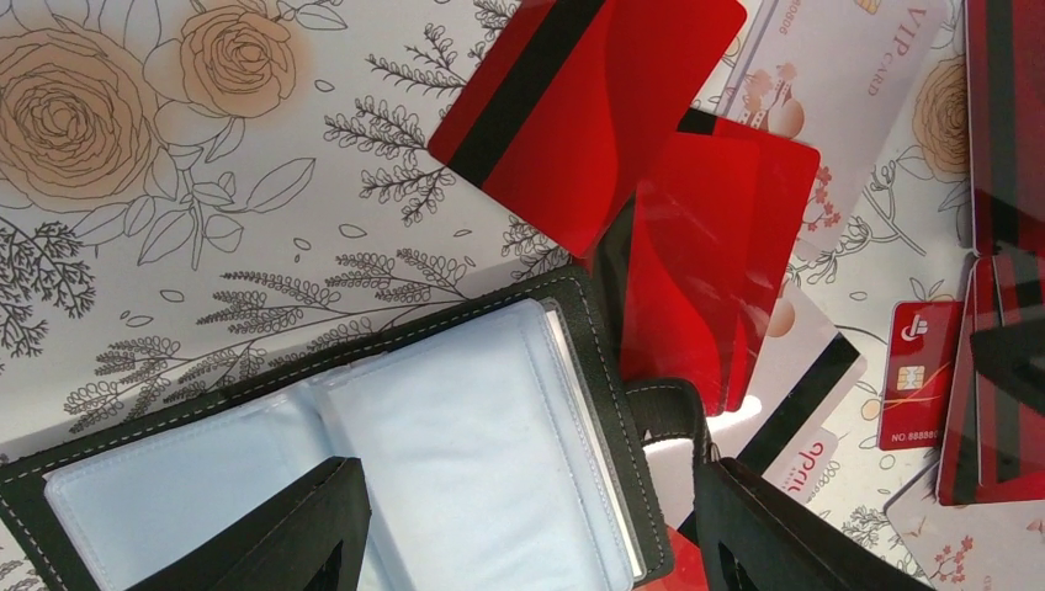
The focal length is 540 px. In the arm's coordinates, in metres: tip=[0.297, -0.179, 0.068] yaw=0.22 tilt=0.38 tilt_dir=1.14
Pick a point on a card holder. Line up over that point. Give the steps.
Card holder: pixel (186, 467)
Where the gripper would land: (491, 398)
Gap right in the image ≈ -0.076 m
Gap up in the image ≈ -0.012 m
Image right, in the arm's axes = (cos(yaw), sin(yaw)) = (cos(0.22), sin(0.22)) = (0.976, 0.218)
Image up, in the arm's axes = (-sin(yaw), cos(yaw)) = (-0.218, 0.976)
Move = gap right × image right + gap up × image up = -0.076 × (0.976, 0.218) + (-0.012) × (-0.218, 0.976) = (-0.072, -0.028) m
Target = tip + move = (0.297, -0.179) + (-0.072, -0.028) = (0.225, -0.207) m
Length of the move = √((-0.072)² + (-0.028)²) = 0.077 m
Lined up to begin with (within 0.02 m)? 0.077 ≥ 0.02, so no
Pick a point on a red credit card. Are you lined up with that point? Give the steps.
Red credit card: pixel (927, 320)
Where the gripper would land: (491, 398)
Gap right in the image ≈ 0.156 m
Gap up in the image ≈ 0.009 m
Image right, in the arm's axes = (cos(yaw), sin(yaw)) = (cos(0.22), sin(0.22)) = (0.976, 0.218)
Image up, in the arm's axes = (-sin(yaw), cos(yaw)) = (-0.218, 0.976)
Move = gap right × image right + gap up × image up = 0.156 × (0.976, 0.218) + 0.009 × (-0.218, 0.976) = (0.150, 0.043) m
Target = tip + move = (0.297, -0.179) + (0.150, 0.043) = (0.447, -0.136) m
Length of the move = √(0.150² + 0.043²) = 0.156 m
Lined up (within 0.02 m)? 0.156 ≥ 0.02, so no
